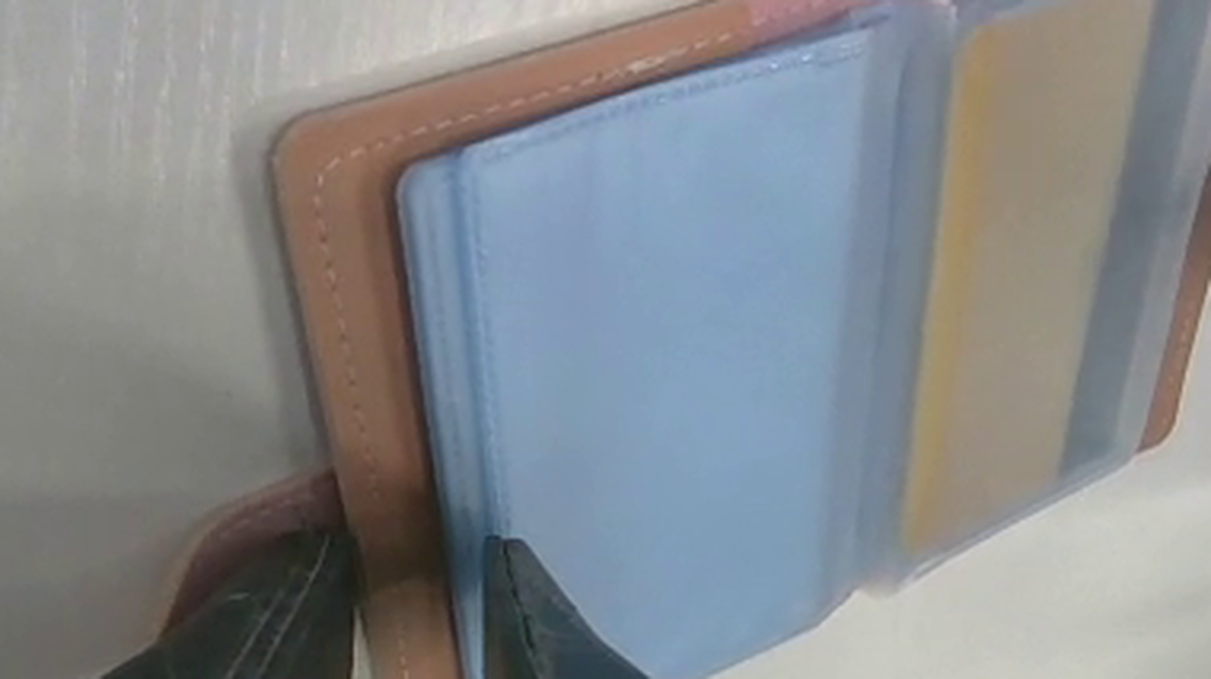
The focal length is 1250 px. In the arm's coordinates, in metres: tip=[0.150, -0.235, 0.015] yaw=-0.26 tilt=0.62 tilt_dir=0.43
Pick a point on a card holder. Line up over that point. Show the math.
Card holder: at (785, 320)
Going straight down, the gripper lands at: (393, 531)
Error right in the picture: about 0.057 m
Error up in the picture: about 0.017 m
Picture right, in the arm's axes = (cos(yaw), sin(yaw)) = (cos(-0.26), sin(-0.26)) = (0.966, -0.257)
Picture up, in the arm's axes = (-sin(yaw), cos(yaw)) = (0.257, 0.966)
Move = error right * picture right + error up * picture up = 0.057 * (0.966, -0.257) + 0.017 * (0.257, 0.966) = (0.059, 0.002) m
Goal = tip + move = (0.150, -0.235) + (0.059, 0.002) = (0.209, -0.233) m
Length of the move = sqrt(0.059^2 + 0.002^2) = 0.059 m
Already lined up (within 0.02 m)? 0.059 >= 0.02, so no
